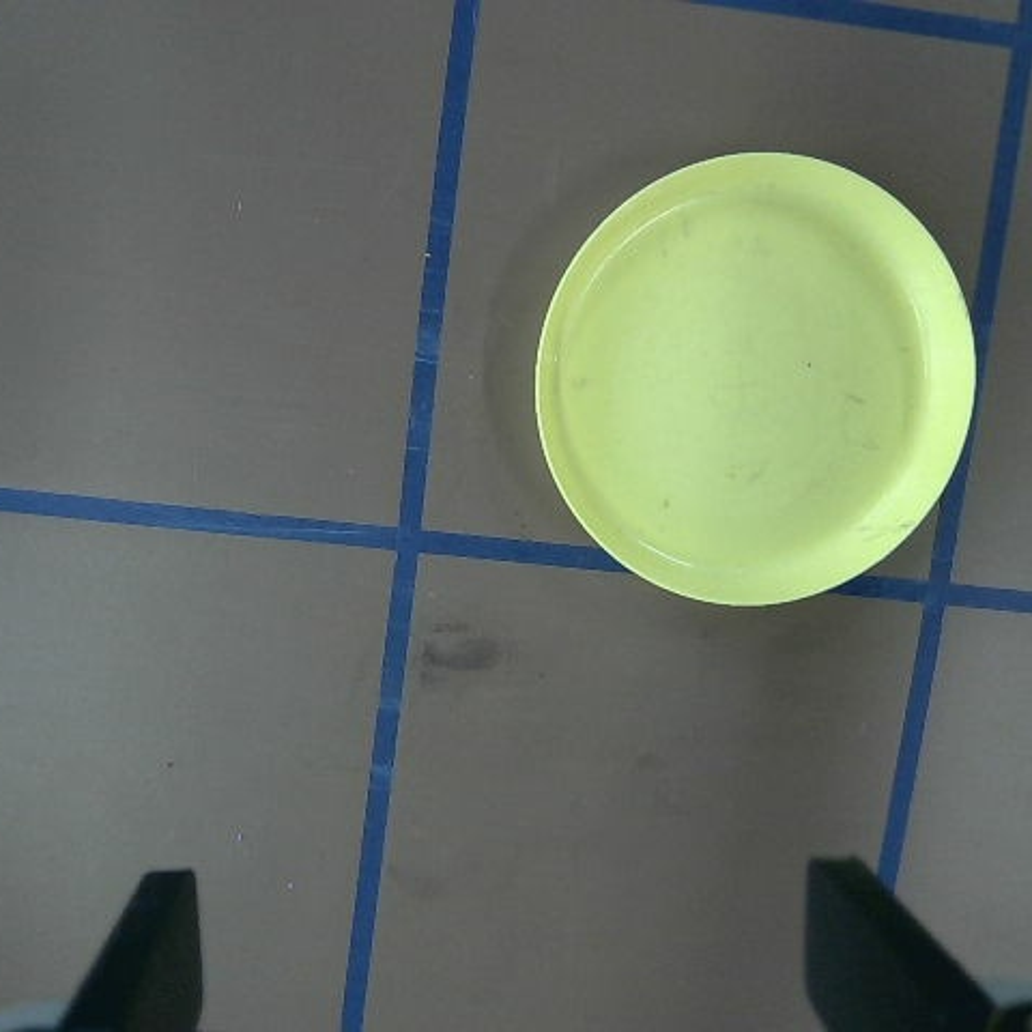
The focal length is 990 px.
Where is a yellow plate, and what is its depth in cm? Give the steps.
Location: (755, 366)
Endpoints: (754, 153), (754, 603)
Apparent size = 603 - 153 = 450 px
Actual size: about 18.4 cm
Depth = focal length * actual size / apparent size = 990 * 18.4 / 450 = 40.5 cm
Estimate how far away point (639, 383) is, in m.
0.42
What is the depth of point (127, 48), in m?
0.40
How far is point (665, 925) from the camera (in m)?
0.45
